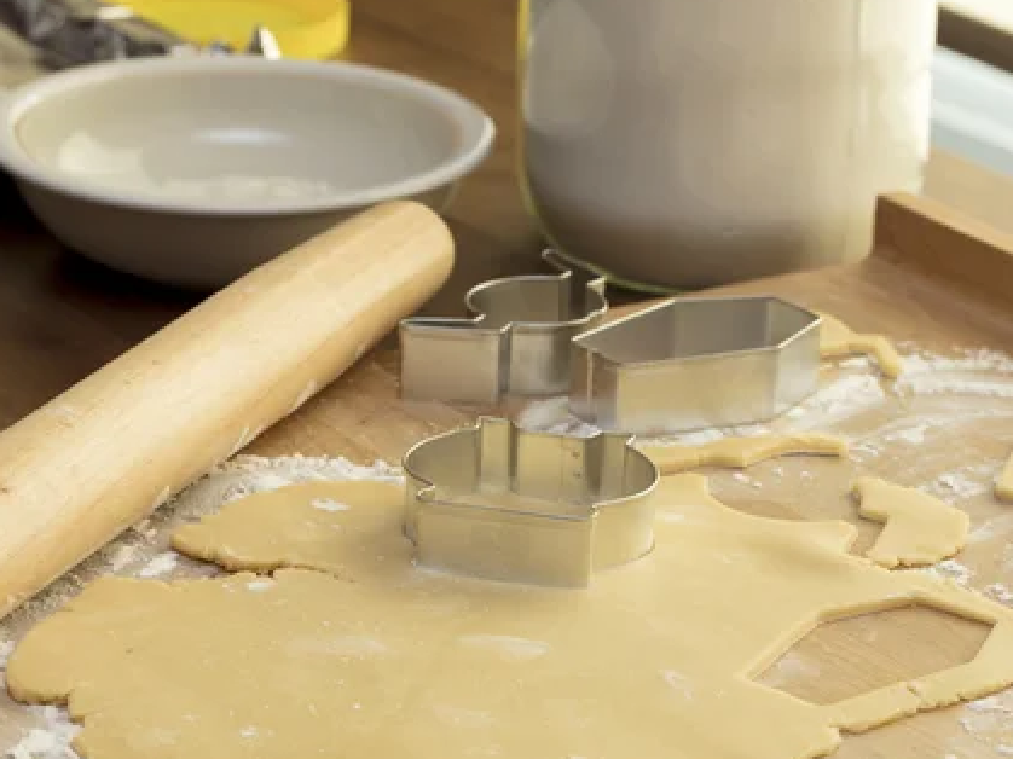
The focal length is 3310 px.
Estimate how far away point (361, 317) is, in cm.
107.6
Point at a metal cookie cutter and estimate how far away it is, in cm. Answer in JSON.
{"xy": [528, 503], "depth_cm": 100.0}
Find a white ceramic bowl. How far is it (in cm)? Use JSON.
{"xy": [223, 155], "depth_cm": 127.3}
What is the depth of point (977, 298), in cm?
117.0
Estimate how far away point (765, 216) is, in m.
1.163
